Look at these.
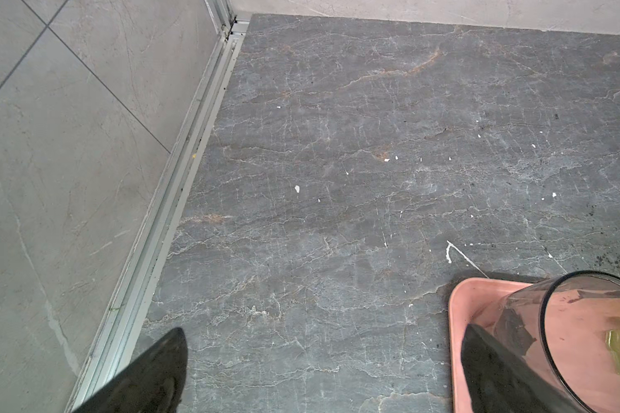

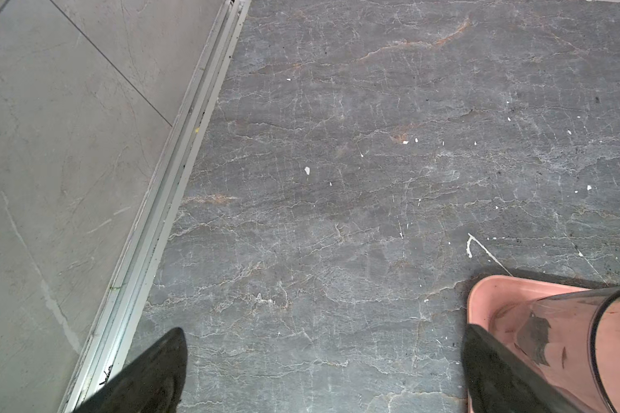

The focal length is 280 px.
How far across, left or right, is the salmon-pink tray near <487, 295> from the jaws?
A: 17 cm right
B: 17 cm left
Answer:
A
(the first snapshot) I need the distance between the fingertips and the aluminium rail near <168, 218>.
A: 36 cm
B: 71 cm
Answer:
A
